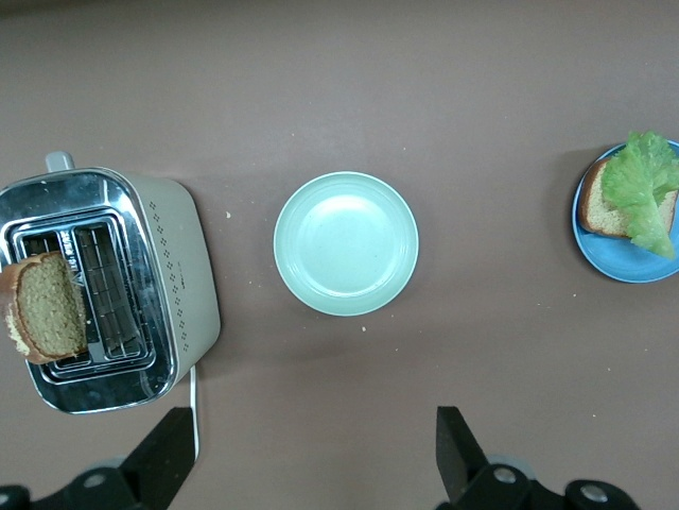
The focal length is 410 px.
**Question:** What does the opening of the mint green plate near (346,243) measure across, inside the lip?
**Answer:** Approximately 18.4 cm

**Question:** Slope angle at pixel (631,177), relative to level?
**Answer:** Approximately 17 deg

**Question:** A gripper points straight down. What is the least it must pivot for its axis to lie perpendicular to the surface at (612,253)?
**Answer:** Approximately 4 deg

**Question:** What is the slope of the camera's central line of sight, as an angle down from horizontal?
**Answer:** Approximately 84 deg

